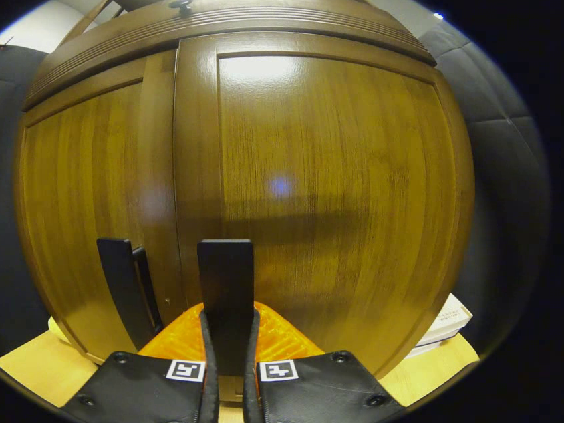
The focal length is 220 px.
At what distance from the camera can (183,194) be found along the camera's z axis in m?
0.134

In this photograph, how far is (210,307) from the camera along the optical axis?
10.4 cm

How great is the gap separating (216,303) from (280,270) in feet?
0.186

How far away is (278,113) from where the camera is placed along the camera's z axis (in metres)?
0.131

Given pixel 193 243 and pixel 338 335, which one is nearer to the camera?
pixel 193 243

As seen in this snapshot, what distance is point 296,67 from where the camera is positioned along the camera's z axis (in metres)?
0.127

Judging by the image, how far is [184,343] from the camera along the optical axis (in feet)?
0.245

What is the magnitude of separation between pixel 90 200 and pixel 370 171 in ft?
0.769

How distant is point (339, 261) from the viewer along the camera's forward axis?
15.6 cm

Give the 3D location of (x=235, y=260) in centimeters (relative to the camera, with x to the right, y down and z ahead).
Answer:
(-2.3, 2.9, 10.7)

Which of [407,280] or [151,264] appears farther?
[407,280]

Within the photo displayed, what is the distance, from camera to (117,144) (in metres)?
0.128

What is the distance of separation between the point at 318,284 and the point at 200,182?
12.1cm

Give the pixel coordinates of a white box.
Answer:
(443, 327)

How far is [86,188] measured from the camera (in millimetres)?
131

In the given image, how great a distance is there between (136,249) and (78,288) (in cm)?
13.7

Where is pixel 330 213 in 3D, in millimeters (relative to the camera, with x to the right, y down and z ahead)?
(34, 2, 149)
